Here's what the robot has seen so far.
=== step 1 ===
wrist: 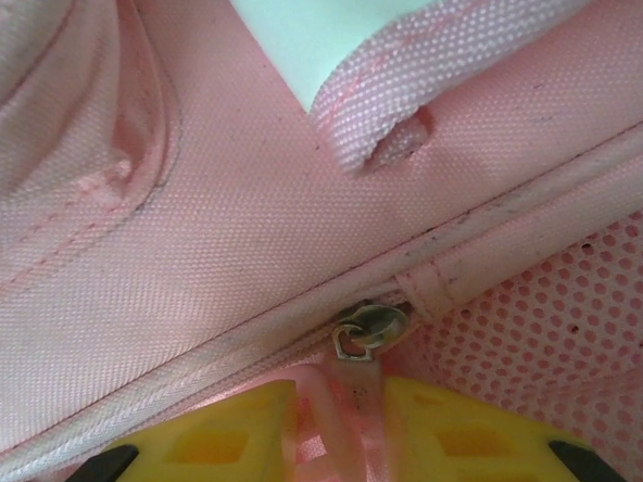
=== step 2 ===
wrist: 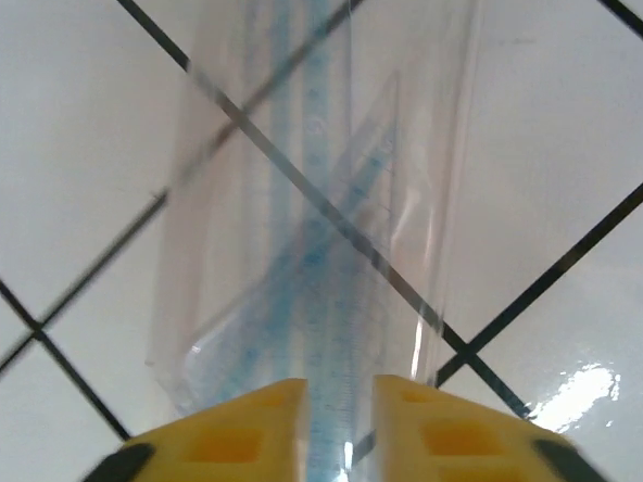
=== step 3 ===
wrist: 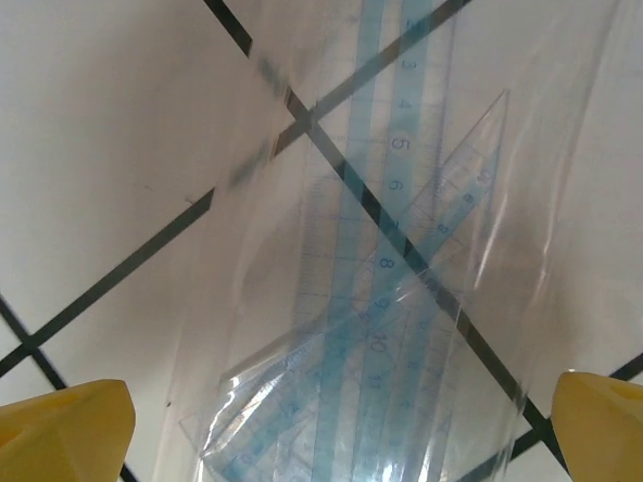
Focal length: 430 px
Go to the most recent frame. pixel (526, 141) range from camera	11 cm
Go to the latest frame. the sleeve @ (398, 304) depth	11 cm
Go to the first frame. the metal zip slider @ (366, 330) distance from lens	9 cm
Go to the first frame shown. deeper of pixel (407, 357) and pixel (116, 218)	Pixel (407, 357)
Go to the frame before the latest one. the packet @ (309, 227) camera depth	13 cm
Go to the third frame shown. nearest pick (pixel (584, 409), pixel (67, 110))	Pixel (584, 409)
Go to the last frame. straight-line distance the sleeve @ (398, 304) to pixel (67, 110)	10 cm
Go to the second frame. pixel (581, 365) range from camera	12 cm
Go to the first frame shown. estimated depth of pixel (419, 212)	8 cm
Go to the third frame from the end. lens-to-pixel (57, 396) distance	9 cm
